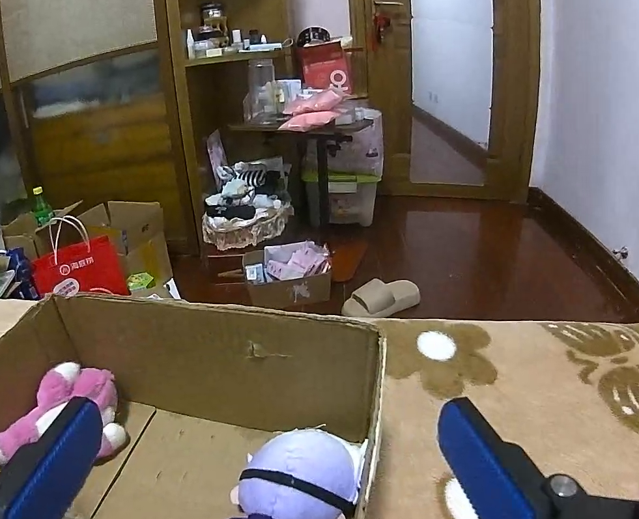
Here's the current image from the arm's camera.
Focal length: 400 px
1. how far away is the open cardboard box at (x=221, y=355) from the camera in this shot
Around 246 mm
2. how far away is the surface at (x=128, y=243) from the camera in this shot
Around 1064 mm
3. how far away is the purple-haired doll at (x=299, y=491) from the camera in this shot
Around 184 mm
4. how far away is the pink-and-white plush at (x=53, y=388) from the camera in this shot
Around 227 mm
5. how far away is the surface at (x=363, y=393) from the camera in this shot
Around 237 mm
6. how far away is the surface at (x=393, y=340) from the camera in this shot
Around 359 mm
